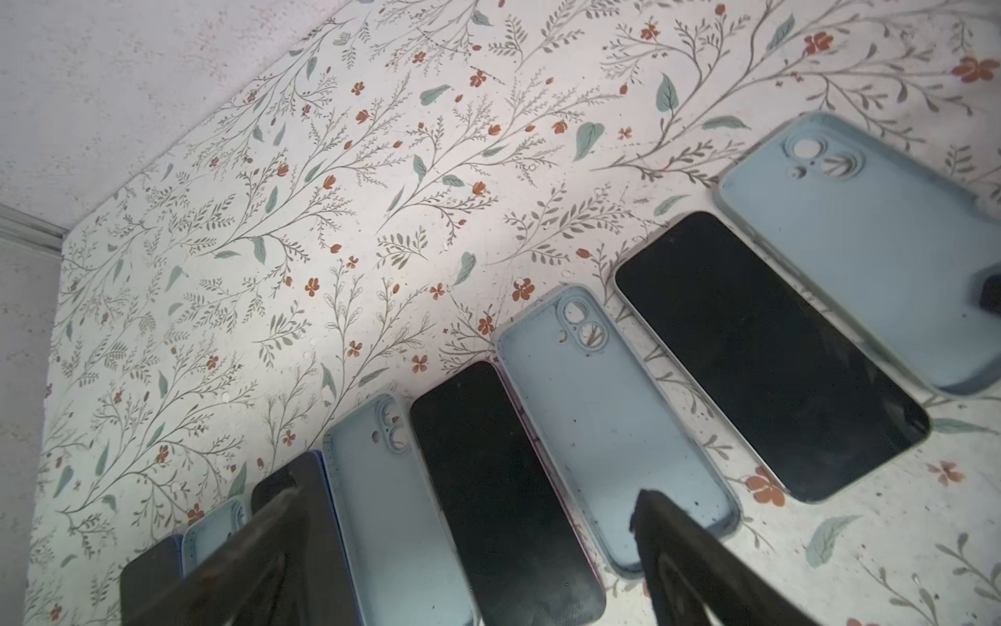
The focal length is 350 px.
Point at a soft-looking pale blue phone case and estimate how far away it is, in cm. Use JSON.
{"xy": [617, 442], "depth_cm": 20.9}
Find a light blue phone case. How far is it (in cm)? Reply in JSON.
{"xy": [412, 588], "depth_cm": 22.6}
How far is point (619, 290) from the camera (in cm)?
22.7
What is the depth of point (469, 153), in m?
0.305
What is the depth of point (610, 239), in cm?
24.4
